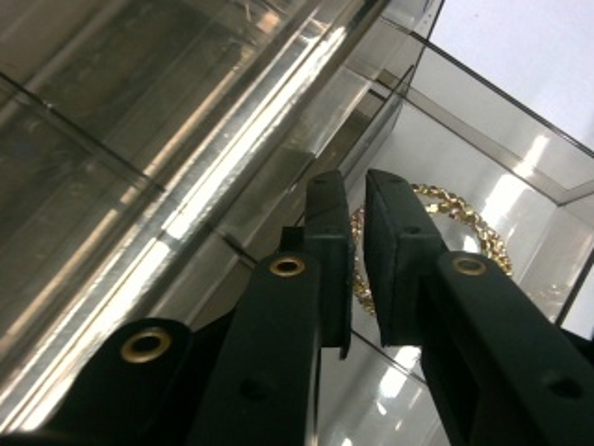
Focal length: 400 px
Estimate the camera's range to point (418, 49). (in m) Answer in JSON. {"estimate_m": 0.11}
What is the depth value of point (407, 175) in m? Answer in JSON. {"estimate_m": 0.17}
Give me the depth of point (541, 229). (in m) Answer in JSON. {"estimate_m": 0.16}
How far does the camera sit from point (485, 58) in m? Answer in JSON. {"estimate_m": 0.18}
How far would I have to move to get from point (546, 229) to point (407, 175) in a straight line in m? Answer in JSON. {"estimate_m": 0.06}
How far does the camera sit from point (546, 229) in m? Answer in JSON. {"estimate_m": 0.16}
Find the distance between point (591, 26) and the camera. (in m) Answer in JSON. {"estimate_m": 0.18}
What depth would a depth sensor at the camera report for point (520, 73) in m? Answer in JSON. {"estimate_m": 0.18}
